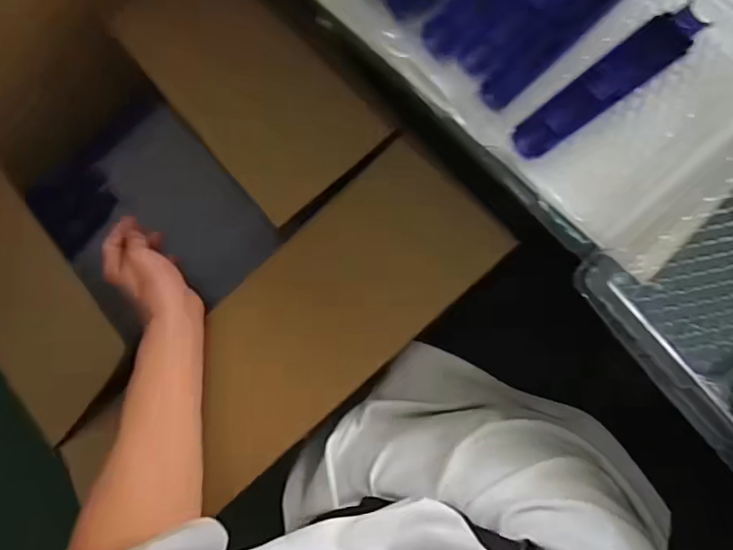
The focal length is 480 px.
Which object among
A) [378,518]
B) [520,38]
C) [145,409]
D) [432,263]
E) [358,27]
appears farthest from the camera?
[432,263]

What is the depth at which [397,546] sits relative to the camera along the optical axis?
307 millimetres

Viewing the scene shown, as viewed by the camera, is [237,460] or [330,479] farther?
[237,460]

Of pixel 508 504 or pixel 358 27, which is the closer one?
pixel 508 504

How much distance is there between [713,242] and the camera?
33.7 cm

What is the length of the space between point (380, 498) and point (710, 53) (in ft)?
1.408

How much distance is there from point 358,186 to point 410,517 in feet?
1.088

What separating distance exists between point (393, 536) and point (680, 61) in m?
0.404

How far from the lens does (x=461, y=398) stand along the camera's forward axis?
0.493 m

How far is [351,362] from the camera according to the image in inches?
20.65

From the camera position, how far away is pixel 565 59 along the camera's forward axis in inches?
13.85

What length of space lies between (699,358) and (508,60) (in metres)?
0.271

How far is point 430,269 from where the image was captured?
1.724 feet

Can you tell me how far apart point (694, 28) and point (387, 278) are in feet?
1.171

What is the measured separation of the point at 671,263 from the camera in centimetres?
34.2

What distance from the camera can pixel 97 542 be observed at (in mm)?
400

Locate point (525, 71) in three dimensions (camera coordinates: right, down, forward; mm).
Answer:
(129, -164, 364)

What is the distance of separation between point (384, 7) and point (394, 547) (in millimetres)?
398

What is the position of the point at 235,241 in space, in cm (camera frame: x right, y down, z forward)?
(-16.0, -4.5, 63.1)

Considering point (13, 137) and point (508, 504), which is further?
point (13, 137)

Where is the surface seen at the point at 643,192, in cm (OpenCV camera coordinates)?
(21.4, -6.4, 34.5)

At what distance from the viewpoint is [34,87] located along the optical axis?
2.166 ft

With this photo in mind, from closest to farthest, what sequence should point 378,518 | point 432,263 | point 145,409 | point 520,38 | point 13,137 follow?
point 378,518 < point 520,38 < point 145,409 < point 432,263 < point 13,137
